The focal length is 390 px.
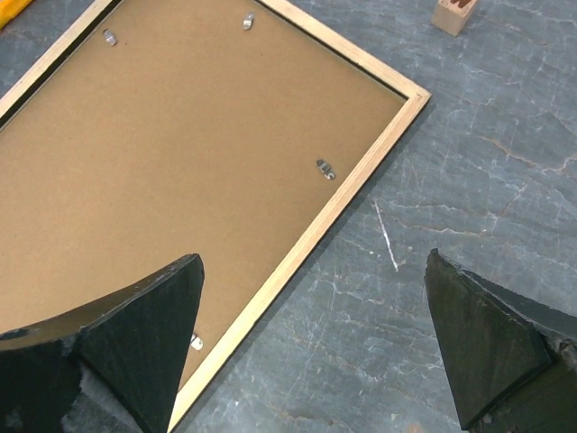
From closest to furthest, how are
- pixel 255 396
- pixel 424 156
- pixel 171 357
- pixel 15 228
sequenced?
pixel 171 357, pixel 255 396, pixel 424 156, pixel 15 228

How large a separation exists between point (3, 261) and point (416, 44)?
17.65 inches

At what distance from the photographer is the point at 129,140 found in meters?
0.389

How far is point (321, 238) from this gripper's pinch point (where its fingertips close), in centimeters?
19.6

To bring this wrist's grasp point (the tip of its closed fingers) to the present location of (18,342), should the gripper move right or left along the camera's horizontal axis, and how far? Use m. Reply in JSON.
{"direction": "left", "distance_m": 0.057}

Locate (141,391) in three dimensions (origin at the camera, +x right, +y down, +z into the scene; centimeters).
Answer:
(-3.7, 4.4, 10.1)

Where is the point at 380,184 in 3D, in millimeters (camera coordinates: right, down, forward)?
(87, -30, 359)

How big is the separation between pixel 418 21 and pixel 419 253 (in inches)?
9.33

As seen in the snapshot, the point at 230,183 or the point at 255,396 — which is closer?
the point at 255,396

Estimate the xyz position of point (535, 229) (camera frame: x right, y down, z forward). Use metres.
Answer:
(0.223, 0.012, 0.333)

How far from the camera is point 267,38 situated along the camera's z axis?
393 millimetres

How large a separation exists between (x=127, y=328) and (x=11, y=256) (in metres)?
0.363

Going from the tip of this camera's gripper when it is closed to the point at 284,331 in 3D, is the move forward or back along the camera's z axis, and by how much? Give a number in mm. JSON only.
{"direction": "forward", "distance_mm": 195}

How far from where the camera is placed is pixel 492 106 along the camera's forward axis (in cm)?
36.0

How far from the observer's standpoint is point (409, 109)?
1.149 ft

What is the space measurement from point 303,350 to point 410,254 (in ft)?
0.417

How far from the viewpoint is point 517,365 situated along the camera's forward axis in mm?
78

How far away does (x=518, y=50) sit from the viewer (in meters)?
0.368

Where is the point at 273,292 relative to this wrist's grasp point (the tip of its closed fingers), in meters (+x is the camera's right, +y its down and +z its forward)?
(-0.022, 0.047, 0.183)

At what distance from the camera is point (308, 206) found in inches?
13.91

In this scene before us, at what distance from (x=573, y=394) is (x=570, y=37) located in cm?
43.6

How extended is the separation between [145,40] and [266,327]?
312 mm

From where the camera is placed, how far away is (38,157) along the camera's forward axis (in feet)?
1.302

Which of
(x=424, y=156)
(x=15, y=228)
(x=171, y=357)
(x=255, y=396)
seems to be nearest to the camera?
(x=171, y=357)

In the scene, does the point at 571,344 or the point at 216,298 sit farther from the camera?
the point at 216,298

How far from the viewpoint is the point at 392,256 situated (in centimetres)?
34.5

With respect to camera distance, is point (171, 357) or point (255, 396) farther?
point (255, 396)
